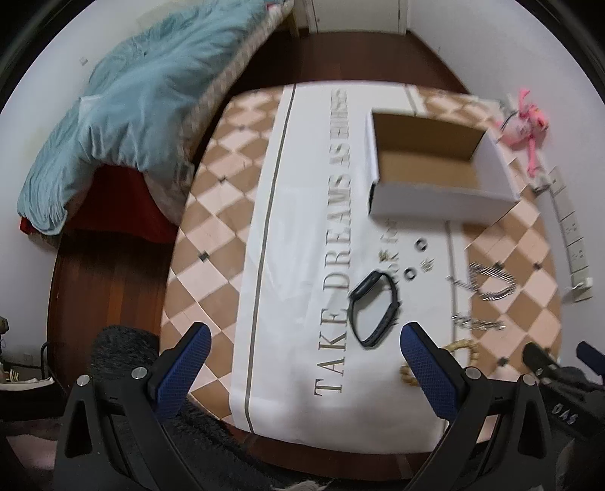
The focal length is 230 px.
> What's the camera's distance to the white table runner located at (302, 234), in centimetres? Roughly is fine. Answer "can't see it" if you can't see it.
27 cm
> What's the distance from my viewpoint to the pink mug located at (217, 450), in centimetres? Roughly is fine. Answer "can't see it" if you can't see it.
can't see it
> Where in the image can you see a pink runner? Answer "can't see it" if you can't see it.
can't see it
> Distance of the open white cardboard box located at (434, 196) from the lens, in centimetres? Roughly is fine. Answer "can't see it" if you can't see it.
20 cm
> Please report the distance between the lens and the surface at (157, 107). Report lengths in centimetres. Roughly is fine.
31 cm
